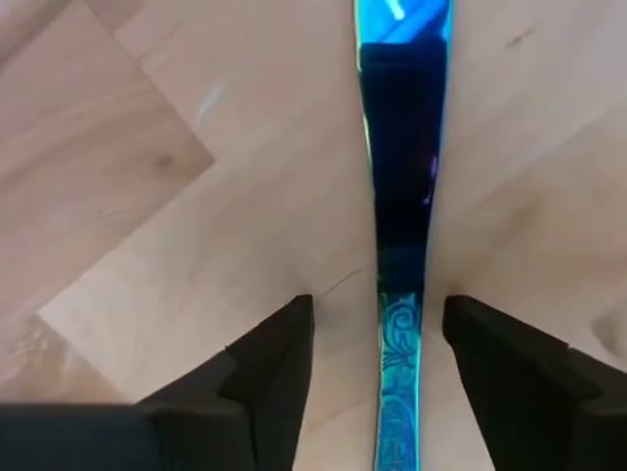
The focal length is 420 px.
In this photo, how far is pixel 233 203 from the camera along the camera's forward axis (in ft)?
0.305

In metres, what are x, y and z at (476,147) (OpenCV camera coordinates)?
(0.033, -0.018, 0.083)

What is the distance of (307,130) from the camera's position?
8.6cm

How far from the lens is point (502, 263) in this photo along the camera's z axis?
9.0 cm

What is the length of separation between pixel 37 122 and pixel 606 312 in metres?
0.131

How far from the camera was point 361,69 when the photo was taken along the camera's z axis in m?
0.080

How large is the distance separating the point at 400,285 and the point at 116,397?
0.268 feet

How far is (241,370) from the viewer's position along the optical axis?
0.066 m

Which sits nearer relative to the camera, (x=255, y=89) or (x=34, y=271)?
(x=255, y=89)

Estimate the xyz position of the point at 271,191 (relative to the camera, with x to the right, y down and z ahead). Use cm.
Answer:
(-0.9, -0.9, 9.1)

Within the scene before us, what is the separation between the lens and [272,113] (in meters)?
0.085

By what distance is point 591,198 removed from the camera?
8.3cm

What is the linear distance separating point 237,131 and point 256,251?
26mm

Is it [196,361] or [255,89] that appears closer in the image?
[255,89]

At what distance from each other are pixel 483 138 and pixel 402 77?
20mm

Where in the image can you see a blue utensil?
(401, 196)

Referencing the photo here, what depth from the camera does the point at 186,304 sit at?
0.103 meters

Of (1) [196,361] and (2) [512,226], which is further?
(1) [196,361]
